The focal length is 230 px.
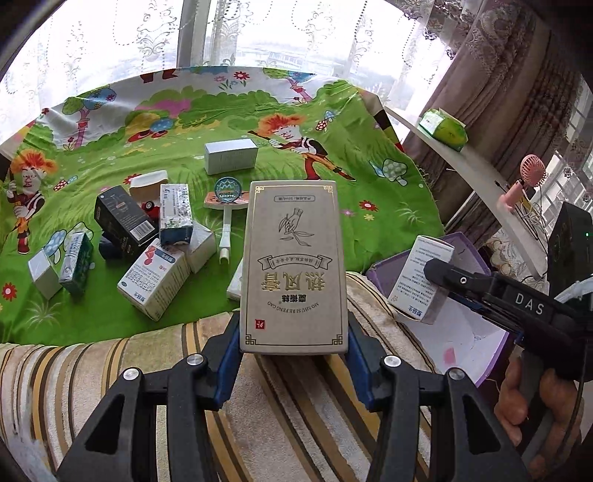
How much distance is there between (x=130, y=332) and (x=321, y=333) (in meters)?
0.201

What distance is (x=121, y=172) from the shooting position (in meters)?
0.307

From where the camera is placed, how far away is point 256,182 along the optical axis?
0.420 ft

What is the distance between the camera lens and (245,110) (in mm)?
471

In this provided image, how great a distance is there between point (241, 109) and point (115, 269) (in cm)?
46.4

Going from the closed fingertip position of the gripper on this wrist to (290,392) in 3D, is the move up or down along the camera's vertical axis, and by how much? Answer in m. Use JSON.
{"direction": "down", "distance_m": 0.046}

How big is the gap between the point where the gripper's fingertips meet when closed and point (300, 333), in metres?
0.032

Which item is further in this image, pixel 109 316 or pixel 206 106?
pixel 206 106

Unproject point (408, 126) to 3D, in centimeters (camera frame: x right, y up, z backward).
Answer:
(34.3, 38.2, -53.0)

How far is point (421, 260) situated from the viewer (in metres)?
0.170

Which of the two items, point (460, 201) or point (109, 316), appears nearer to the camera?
point (109, 316)

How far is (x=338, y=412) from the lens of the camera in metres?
0.109

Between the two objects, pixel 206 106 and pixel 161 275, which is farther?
pixel 206 106

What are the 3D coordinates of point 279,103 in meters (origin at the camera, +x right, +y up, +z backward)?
(-0.034, 0.400, -0.500)

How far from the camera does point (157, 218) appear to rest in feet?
0.756

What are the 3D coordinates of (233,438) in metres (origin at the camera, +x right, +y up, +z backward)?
(-0.032, -0.098, -0.091)

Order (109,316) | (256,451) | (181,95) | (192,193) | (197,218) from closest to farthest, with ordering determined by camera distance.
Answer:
(256,451)
(109,316)
(197,218)
(192,193)
(181,95)

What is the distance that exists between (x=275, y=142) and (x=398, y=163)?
0.865 feet

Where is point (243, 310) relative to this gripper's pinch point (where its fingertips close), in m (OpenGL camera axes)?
(-0.023, 0.009, 0.027)

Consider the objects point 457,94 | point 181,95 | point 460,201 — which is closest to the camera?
point 181,95

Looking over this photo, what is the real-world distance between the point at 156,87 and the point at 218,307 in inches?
22.88

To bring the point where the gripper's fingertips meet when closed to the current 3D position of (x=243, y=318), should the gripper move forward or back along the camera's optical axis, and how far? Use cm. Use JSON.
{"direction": "back", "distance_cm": 2.8}

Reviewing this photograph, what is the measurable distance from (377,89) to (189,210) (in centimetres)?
79.9

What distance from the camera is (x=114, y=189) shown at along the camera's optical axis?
0.195 m

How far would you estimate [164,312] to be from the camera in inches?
8.02

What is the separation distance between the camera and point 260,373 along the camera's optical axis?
0.126 meters

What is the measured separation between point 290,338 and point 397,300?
0.116 metres
